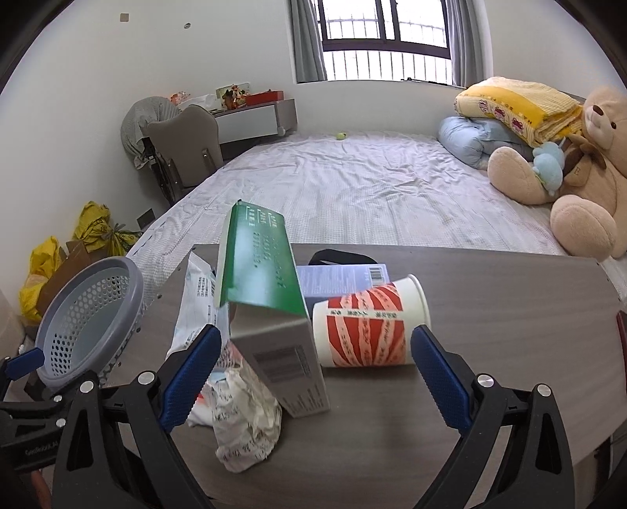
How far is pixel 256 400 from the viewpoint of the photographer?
13.2 cm

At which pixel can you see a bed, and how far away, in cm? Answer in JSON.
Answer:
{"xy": [372, 196], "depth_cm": 63.7}

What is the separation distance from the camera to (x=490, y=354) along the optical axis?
174mm

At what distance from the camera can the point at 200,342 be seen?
0.091 metres

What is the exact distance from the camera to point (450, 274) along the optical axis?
0.259m

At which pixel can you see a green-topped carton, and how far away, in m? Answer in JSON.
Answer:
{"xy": [270, 313], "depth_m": 0.083}

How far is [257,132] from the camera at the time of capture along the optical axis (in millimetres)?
1218

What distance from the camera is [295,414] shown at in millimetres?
151

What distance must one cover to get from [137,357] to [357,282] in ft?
0.850

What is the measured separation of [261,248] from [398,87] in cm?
178.2

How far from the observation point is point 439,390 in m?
0.075

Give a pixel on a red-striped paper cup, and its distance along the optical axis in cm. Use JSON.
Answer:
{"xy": [368, 325], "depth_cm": 15.4}

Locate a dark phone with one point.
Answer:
[621,325]

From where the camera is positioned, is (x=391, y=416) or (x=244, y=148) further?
(x=244, y=148)

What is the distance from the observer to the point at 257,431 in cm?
12.7

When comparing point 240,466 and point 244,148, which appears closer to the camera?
point 240,466

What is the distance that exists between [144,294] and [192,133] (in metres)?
1.091

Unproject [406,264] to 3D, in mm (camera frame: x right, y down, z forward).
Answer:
(112, -4, 280)

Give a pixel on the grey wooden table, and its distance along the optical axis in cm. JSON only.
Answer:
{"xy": [510, 313], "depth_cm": 20.1}

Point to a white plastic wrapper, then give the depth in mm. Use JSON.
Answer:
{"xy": [196, 309], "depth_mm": 176}

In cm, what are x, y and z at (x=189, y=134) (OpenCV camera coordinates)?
(-64.9, -69.2, 99.0)

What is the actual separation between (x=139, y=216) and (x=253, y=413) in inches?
68.96

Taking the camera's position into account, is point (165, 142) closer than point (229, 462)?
No
